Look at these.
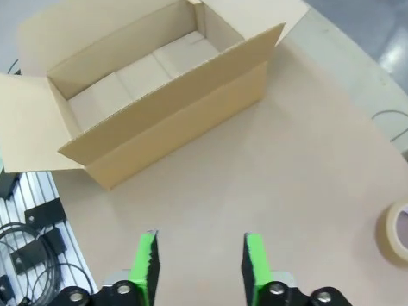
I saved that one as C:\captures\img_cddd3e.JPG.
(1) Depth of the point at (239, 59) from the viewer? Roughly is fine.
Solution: Depth: 427 mm.
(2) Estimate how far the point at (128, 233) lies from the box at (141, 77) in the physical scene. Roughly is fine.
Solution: Estimated: 334 mm.
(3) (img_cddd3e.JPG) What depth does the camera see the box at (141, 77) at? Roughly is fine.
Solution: It's roughly 655 mm from the lens.
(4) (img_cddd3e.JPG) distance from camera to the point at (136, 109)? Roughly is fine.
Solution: Approximately 378 mm.
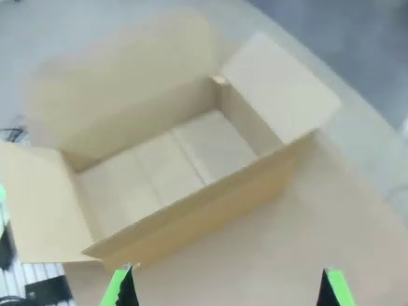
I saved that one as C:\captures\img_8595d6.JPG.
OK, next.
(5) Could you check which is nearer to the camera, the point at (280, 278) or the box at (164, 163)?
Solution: Closer: the point at (280, 278)
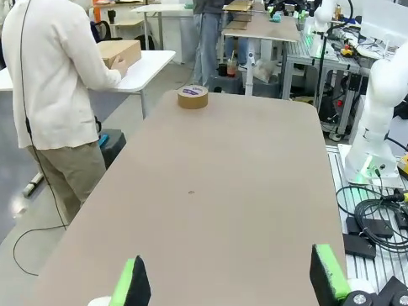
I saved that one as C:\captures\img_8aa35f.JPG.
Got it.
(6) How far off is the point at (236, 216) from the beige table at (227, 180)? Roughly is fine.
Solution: I get 119 mm.
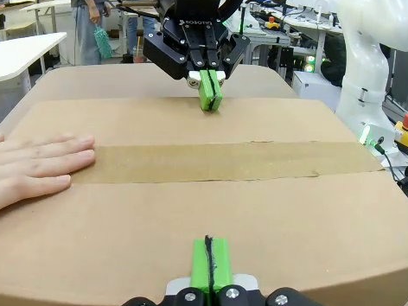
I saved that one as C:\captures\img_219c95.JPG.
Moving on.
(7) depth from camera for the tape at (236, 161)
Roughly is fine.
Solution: That's 250 mm.
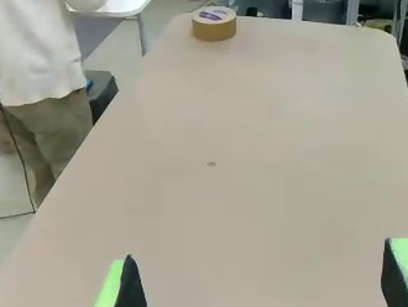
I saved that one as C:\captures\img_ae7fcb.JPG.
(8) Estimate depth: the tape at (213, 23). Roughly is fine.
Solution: Around 1034 mm.
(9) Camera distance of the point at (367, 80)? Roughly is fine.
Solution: That's 904 mm.
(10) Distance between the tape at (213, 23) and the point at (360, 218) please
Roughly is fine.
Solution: roughly 609 mm
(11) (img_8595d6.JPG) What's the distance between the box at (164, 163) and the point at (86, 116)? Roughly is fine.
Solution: About 182 mm apart.
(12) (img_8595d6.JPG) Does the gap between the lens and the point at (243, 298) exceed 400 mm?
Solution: yes
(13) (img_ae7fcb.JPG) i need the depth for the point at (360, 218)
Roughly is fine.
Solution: It's 631 mm away.
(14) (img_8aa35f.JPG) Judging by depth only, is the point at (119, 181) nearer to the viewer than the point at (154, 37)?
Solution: yes
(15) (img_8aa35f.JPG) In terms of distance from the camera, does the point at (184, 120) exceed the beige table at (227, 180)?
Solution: yes
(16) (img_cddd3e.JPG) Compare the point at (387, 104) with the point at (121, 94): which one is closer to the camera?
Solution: That would be the point at (121, 94).
